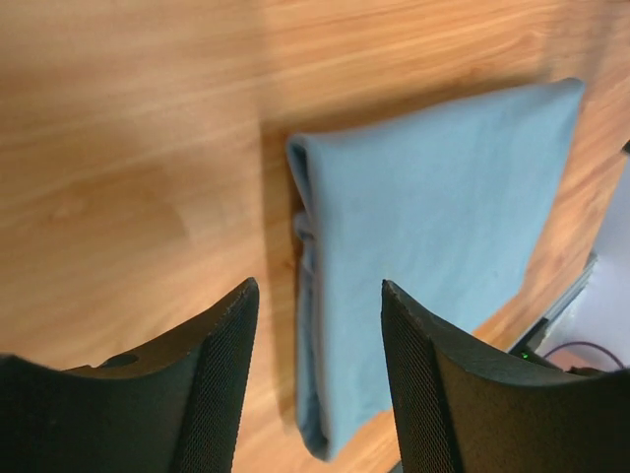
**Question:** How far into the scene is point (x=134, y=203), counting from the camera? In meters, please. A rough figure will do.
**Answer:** about 0.14 meters

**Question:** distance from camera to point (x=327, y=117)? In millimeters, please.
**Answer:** about 180 millimeters

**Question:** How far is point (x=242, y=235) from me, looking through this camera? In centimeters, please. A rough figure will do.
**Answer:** about 18 centimeters

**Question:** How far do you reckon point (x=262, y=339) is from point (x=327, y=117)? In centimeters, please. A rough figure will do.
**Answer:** about 12 centimeters

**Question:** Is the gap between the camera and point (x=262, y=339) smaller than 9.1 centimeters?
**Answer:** no

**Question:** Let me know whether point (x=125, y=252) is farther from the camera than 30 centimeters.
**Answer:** no

